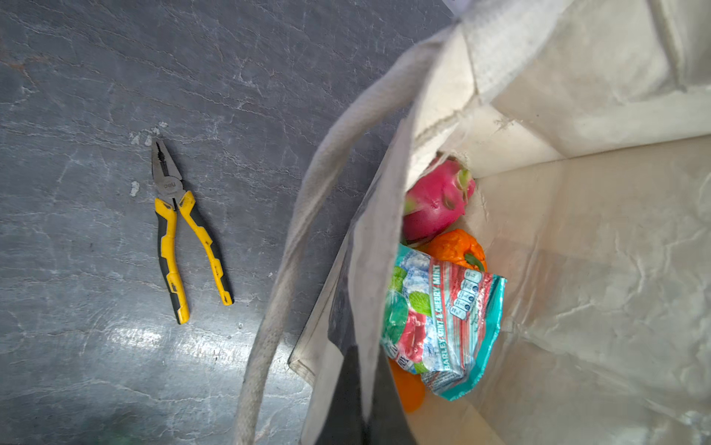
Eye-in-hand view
Prompt: Camera-wise, the point at x=124, y=82 or the teal snack packet at x=443, y=320, which is closer?
Response: The teal snack packet at x=443, y=320.

Prompt: Looking at this photo, what's the depth of the point at x=148, y=116?
Response: Approximately 258 mm.

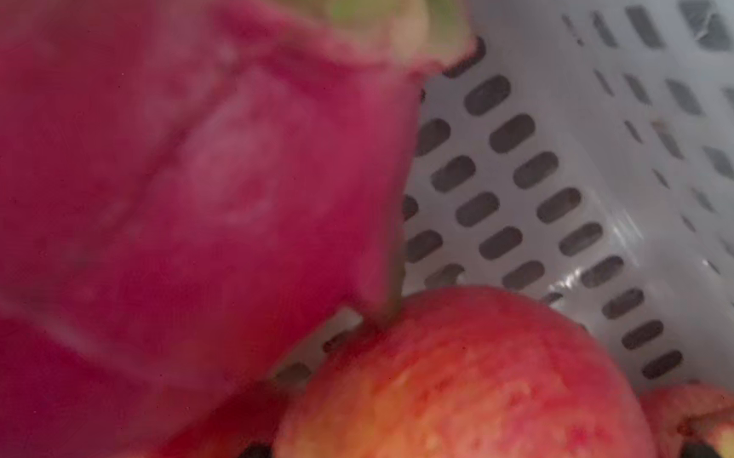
Prompt: Camera-wise, the point at x=483, y=412 or the point at x=527, y=142, which is closer?
Response: The point at x=483, y=412.

Prompt: Looking at this photo, what's the depth of the point at x=588, y=309?
Response: Approximately 133 mm.

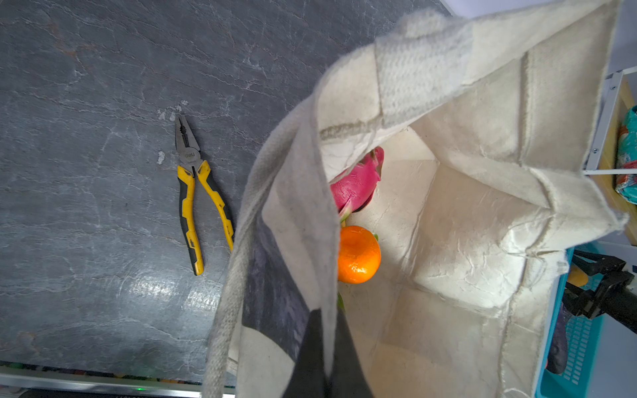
Prompt: Camera-wise, the orange at x=358, y=254 or the point at x=495, y=141, which is closer?
Response: The point at x=495, y=141.

Prompt: Looking at this photo, what's the depth of the point at x=315, y=381?
Response: Approximately 61 mm.

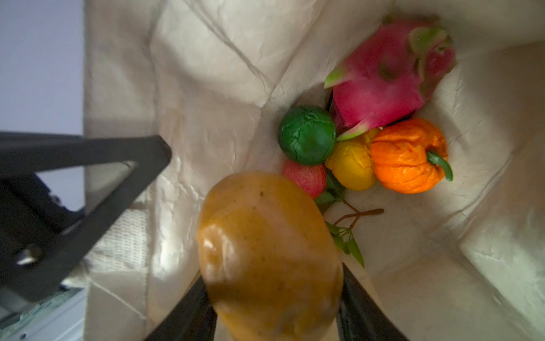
Prompt: Camera-wise, the brown-orange fruit at x=259, y=224 or the point at x=427, y=292, which is closer?
Response: The brown-orange fruit at x=259, y=224.

Prompt: Looking at this photo, what's the depth of the point at x=89, y=50?
Response: Approximately 81 mm.

